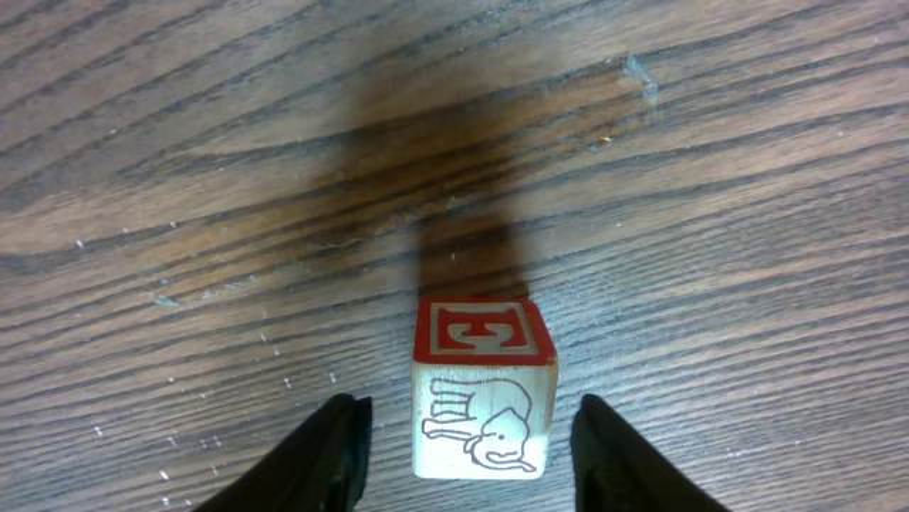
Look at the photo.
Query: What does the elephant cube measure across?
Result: 1 in
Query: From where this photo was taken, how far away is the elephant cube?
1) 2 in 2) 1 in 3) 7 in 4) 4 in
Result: 4
